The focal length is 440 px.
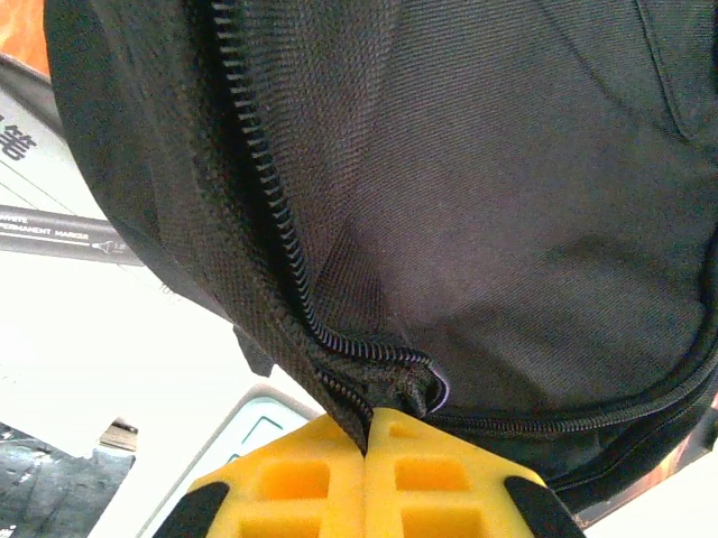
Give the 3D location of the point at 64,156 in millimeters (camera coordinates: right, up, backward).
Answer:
(-91, 34, -134)

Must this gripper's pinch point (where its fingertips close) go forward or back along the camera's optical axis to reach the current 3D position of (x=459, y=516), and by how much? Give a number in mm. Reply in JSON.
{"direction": "back", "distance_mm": 35}

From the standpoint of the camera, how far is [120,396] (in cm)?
15.5

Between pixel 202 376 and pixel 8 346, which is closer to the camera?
pixel 8 346

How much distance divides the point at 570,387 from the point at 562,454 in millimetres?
26

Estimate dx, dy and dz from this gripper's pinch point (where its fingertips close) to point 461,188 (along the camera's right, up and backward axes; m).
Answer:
(0.034, 0.062, -0.060)

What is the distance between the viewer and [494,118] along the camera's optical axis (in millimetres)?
150

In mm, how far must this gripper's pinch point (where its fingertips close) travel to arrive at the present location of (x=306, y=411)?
144

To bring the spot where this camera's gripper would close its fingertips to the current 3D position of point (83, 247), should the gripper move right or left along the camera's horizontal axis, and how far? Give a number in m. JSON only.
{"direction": "left", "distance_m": 0.090}

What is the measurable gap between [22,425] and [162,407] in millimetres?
57

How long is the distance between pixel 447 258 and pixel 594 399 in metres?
0.07

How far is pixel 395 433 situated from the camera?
8.0 cm

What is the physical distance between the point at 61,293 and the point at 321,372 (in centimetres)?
11.2

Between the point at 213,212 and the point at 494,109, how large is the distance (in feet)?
0.39

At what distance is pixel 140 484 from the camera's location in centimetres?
19.8

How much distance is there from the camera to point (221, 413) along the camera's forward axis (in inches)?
8.20

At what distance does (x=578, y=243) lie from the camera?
190 mm

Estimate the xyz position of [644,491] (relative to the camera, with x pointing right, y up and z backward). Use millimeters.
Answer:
(258, -203, -396)

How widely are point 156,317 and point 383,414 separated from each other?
0.10m

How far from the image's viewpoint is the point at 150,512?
20.2cm

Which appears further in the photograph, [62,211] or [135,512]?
[135,512]

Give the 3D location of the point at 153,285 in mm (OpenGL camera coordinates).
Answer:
(-72, -6, -152)

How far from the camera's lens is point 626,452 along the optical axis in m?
0.15

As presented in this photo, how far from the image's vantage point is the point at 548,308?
0.579 feet

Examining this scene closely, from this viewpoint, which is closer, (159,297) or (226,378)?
(159,297)
